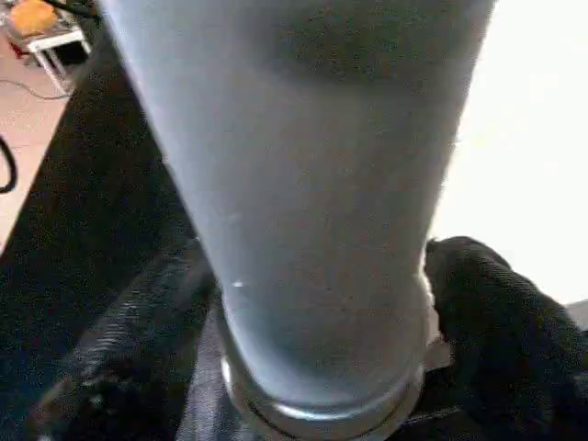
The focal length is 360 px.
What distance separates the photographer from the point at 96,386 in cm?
5.6

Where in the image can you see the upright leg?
(312,230)
